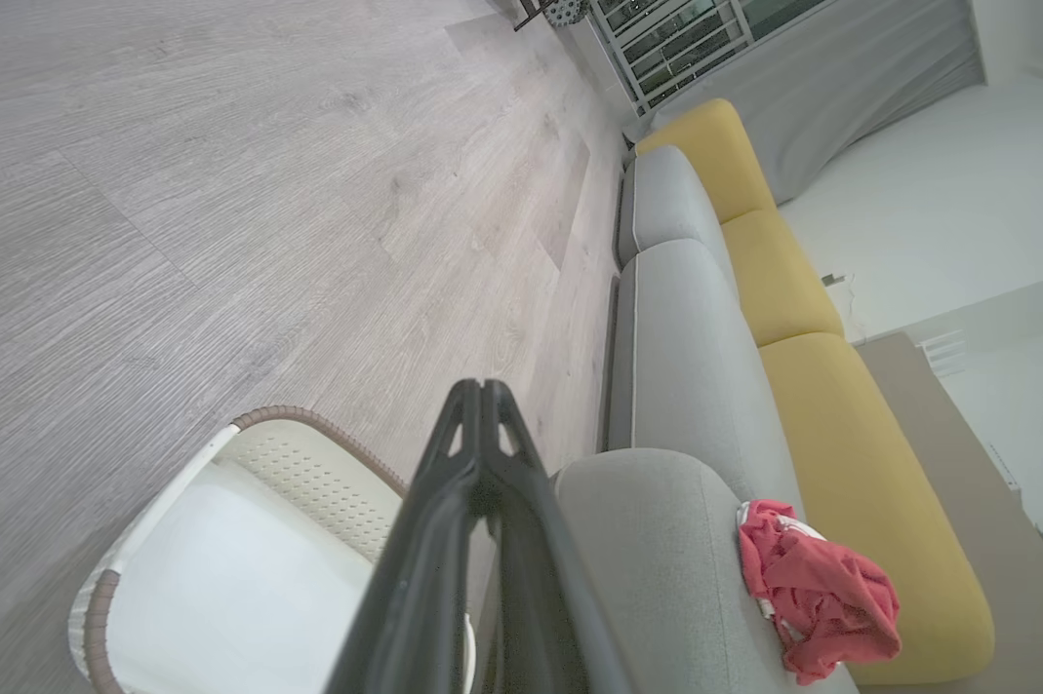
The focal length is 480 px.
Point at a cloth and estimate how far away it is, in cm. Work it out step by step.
Pixel: (823, 593)
Endpoints: (780, 502), (854, 660)
Span in pixels = √((854 - 780)² + (660 - 502)²) = 174 px
True span ≈ 20.7 cm
Distance from the camera = focal length · true span / span in pixels = 480 · 20.7 / 174 = 57.1 cm
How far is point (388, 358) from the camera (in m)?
0.732
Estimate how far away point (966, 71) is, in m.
2.966
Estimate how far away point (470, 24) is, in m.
1.639
